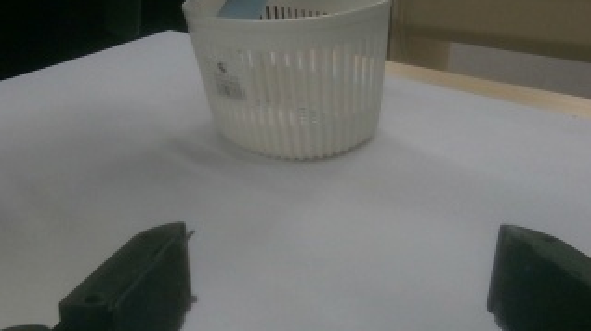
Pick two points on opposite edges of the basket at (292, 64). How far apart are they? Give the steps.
Actual span ≈ 13.1 cm
Opposite edges: (203, 77), (381, 77)
Apparent span = 381 − 203 = 178 px
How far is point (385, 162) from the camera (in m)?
0.30
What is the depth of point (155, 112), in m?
0.39
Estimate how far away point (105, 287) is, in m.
0.07
